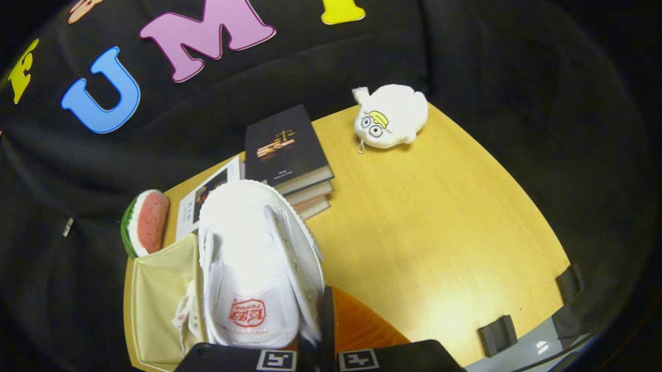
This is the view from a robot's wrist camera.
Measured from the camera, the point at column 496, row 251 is 0.318 m away.
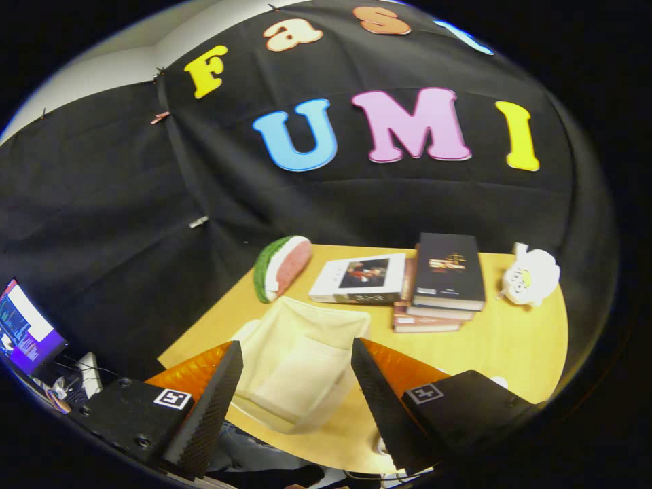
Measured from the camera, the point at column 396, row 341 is 0.445 m away.
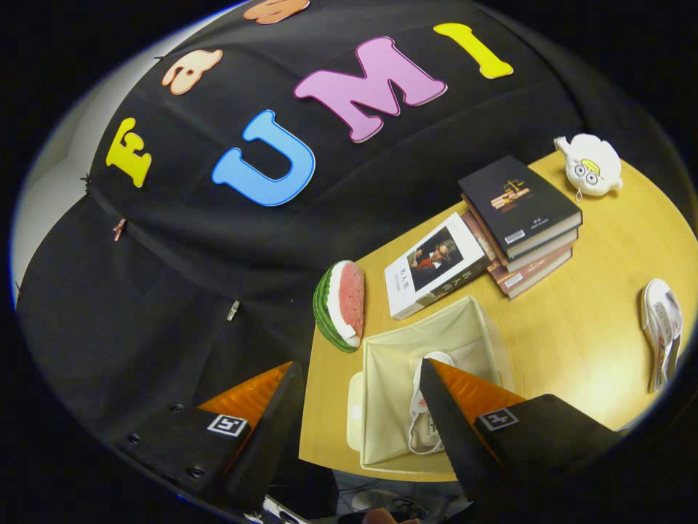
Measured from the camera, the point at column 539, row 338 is 0.286 m away.
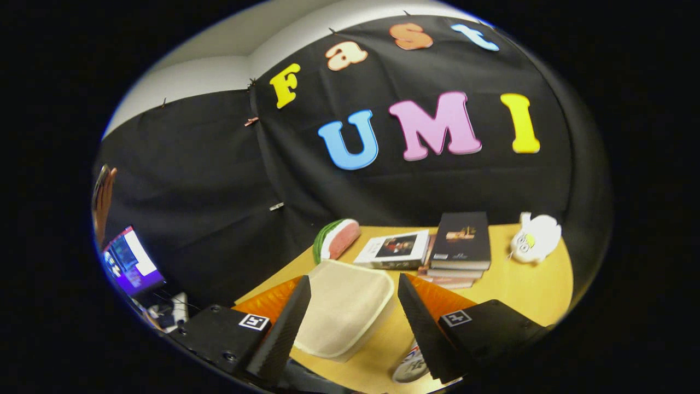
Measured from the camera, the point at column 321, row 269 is 0.441 m away.
